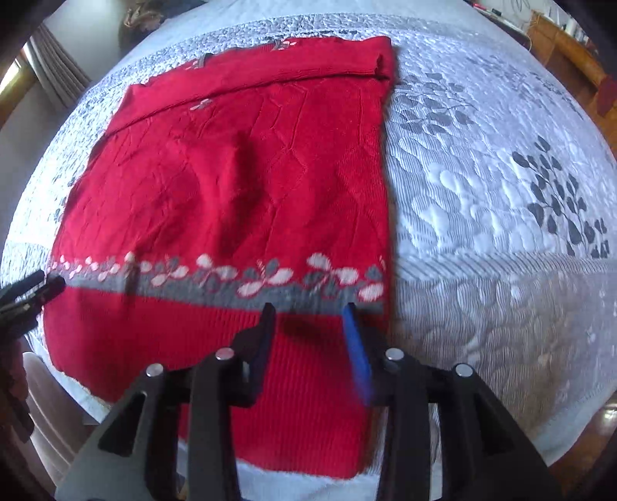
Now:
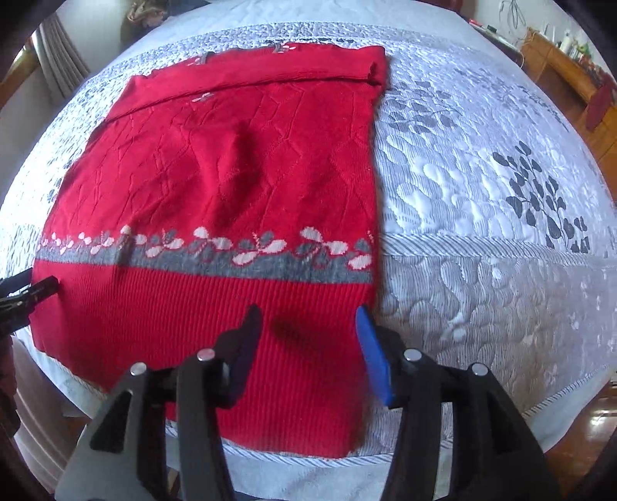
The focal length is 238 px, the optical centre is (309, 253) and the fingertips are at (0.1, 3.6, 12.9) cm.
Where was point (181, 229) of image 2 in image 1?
[184, 257]
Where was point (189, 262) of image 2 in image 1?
[194, 292]
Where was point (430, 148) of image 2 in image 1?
[446, 152]
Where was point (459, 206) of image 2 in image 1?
[478, 219]
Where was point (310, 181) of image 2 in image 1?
[316, 199]
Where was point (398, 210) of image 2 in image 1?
[412, 229]
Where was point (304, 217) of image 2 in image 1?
[311, 242]
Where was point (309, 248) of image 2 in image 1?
[316, 277]
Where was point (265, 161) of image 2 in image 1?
[267, 176]
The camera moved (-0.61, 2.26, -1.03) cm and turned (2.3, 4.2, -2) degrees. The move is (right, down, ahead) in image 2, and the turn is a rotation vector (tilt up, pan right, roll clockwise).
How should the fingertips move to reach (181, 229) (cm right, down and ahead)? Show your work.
Match in image 1: (184, 257)
Lens distortion: too large to triangulate
Estimated depth ~ 15.7 cm
Right of the camera ~ -9.5 cm
Down from the camera ~ -1.7 cm
Offset = (right, down, depth) - fingertips = (-9.5, -1.7, 15.7) - (0.1, 3.6, 12.9) = (-9.6, -5.3, 2.8) cm
Between the fingers? no
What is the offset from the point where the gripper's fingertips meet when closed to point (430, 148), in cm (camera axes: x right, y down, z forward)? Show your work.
Match in image 1: (446, 152)
Lens distortion: large, but it mostly cancels out here
Corrected for the turn = (446, 152) rotated by (-2.3, -4.2, 2) degrees = (425, 171)
Parallax in y = 171 - 148 = 23 px
Pixels from centre = 171 - 253 = -82 px
Depth = (focal length * move down - pixels from centre * move ahead) / parallax = (238 * 2.26 - (-82) * (-1.03)) / 23 = (537.88 - 84.46) / 23 = 453.42 / 23 = 19.7 cm
Right of the camera ~ 12.0 cm
Down from the camera ~ -10.3 cm
Offset = (right, down, depth) - fingertips = (12.0, -10.3, 19.7) - (0.1, 3.6, 12.9) = (11.9, -13.9, 6.8) cm
Between the fingers? no
